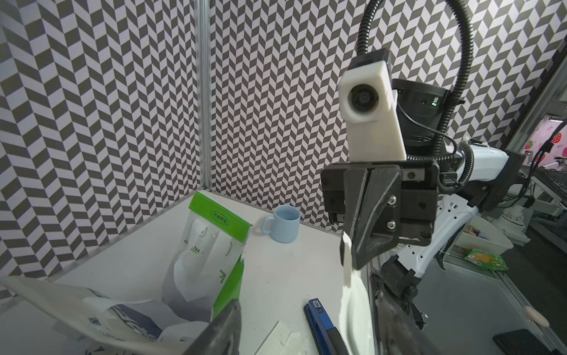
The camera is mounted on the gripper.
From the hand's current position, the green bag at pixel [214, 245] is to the left.
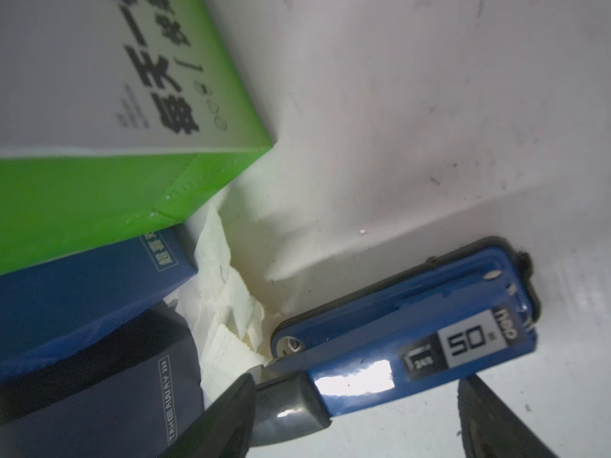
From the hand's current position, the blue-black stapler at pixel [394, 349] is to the right.
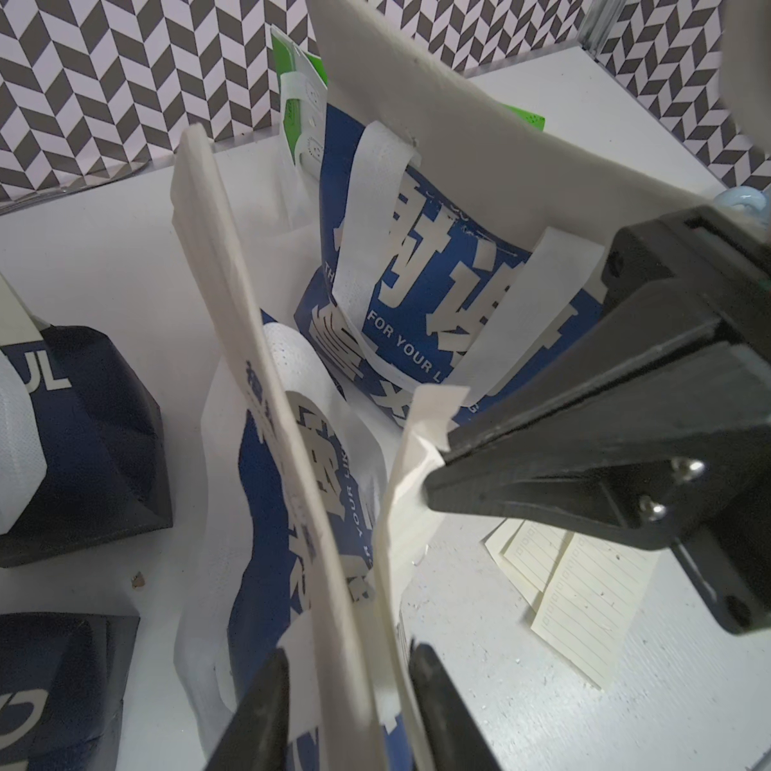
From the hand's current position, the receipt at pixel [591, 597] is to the right.
